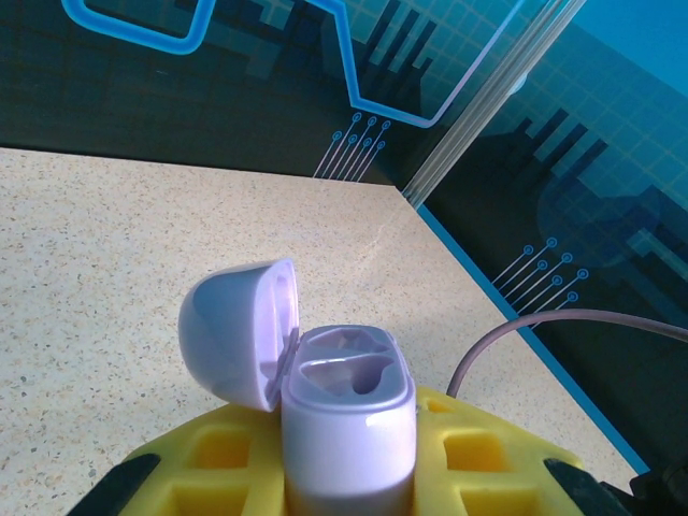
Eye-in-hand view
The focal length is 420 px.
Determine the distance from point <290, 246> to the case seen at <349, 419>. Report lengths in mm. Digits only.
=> 511
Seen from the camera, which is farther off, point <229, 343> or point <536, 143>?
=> point <536, 143>
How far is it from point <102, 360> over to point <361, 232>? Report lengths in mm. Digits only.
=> 431
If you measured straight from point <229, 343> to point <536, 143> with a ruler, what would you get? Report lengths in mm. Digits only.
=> 804
